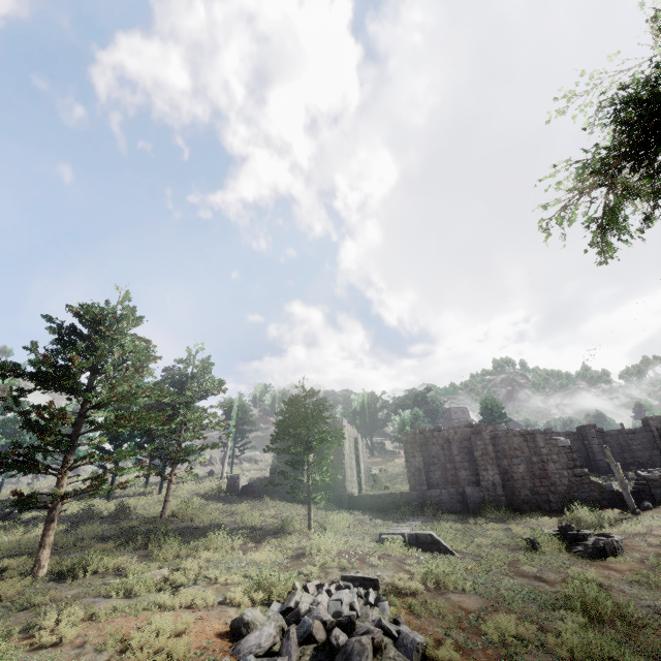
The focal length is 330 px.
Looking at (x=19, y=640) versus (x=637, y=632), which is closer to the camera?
(x=19, y=640)

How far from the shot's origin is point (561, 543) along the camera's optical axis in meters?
15.5

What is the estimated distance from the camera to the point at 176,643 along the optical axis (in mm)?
6367

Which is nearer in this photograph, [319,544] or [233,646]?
[233,646]

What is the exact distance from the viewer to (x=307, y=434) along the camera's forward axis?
1878cm

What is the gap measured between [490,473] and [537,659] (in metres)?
17.5

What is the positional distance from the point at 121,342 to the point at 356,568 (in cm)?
1339

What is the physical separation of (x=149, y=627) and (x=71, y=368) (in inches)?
368

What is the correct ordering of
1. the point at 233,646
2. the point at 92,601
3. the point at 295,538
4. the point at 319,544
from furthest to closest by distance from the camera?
the point at 295,538
the point at 319,544
the point at 92,601
the point at 233,646

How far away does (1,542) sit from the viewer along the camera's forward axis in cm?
1438

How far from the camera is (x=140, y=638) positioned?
21.9 feet

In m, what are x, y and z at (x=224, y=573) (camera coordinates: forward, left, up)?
(11.11, 3.56, -8.18)

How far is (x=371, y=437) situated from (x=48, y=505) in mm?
58553

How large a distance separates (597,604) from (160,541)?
1571 centimetres

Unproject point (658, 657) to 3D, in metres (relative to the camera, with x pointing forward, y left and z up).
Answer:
(7.60, -7.54, -7.52)

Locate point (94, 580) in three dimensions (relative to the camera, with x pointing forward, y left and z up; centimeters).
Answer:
(1027, 734, -779)

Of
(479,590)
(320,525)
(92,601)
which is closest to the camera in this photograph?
(92,601)

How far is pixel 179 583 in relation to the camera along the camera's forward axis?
33.8ft

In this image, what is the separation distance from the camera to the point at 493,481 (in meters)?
22.9

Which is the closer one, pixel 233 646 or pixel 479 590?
pixel 233 646

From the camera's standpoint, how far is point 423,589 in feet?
33.8

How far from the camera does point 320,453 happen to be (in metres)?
27.7

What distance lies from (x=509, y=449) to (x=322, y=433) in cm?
1416
